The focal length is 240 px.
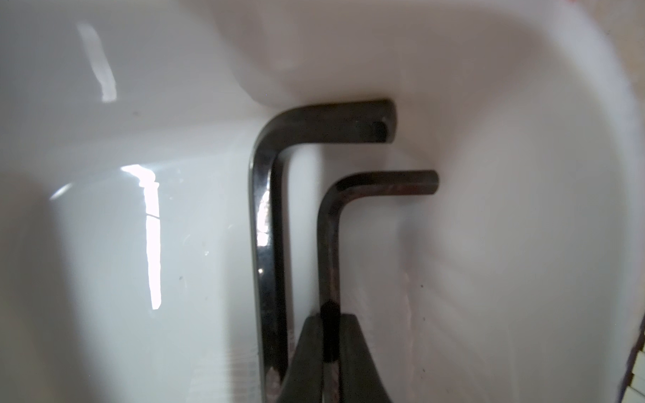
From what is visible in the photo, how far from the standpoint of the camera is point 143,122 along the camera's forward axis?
6.3cm

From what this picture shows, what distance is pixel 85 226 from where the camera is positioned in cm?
6.9

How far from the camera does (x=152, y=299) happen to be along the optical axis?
79mm

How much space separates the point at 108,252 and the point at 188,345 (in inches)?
1.59

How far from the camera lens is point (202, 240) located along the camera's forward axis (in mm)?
80

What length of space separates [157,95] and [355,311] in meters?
0.099

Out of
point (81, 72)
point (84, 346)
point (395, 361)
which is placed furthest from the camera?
point (395, 361)

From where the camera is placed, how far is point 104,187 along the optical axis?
2.64 inches

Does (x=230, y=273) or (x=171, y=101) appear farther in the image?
(x=230, y=273)

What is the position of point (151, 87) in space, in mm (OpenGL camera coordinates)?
(-43, 27, -61)

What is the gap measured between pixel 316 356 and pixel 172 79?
0.082m

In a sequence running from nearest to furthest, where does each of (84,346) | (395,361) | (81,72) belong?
(81,72), (84,346), (395,361)

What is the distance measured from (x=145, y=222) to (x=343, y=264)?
69 millimetres

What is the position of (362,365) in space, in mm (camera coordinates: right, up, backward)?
(12, -44, -68)

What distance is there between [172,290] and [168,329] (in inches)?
0.55

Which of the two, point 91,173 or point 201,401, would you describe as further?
point 201,401

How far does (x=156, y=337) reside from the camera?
0.270 feet

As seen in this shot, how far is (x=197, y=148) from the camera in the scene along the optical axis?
0.071 metres

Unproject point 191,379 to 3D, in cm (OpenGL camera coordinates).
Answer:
(-4.9, -6.2, -9.0)

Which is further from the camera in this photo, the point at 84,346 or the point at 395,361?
the point at 395,361

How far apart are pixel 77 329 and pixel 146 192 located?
1.76 inches

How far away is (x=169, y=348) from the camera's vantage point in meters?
0.085

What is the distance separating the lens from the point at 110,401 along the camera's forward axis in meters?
0.082
